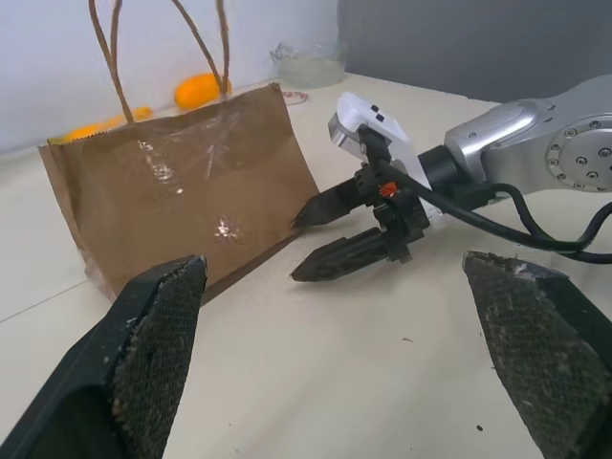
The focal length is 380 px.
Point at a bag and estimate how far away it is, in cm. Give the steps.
Position in the image: (183, 182)
Edges: (52, 185), (282, 99)
Apparent span = √((282 − 52)² + (185 − 99)²) = 246 px
Real span ≈ 18.6 cm
Distance from the camera = focal length × real span ÷ apparent span = 380 × 18.6 ÷ 246 = 28.7 cm
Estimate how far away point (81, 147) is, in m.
0.242
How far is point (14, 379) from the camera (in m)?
0.246
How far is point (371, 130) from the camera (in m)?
0.247
